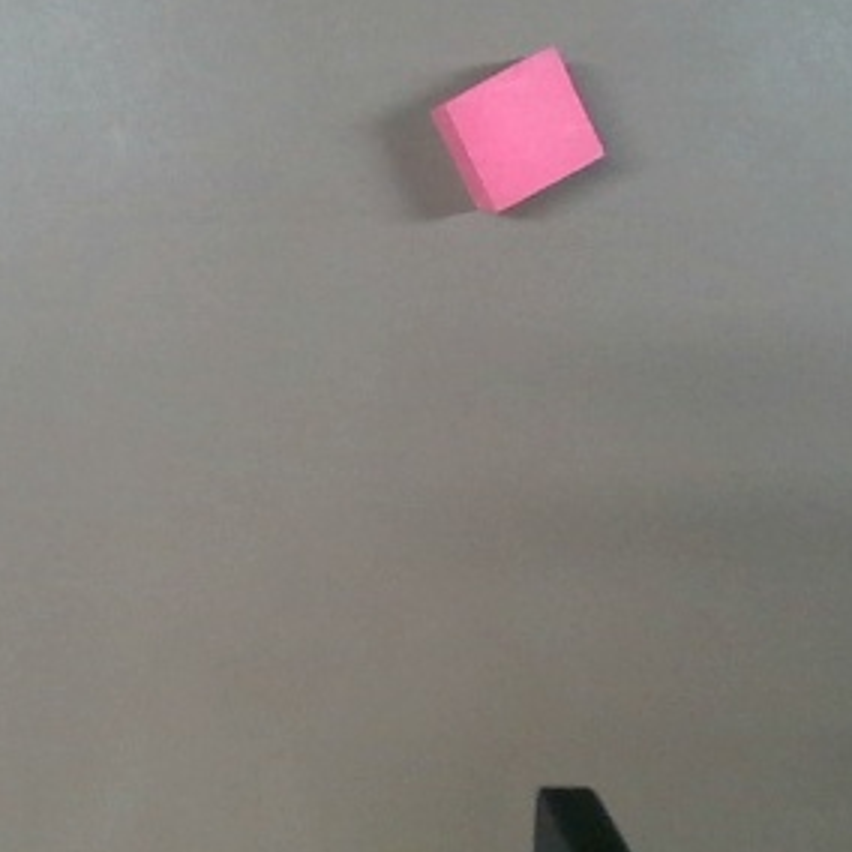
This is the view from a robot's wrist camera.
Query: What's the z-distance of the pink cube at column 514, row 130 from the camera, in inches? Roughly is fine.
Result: Approximately 22 inches
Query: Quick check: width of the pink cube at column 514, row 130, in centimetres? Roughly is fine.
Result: Approximately 7 centimetres
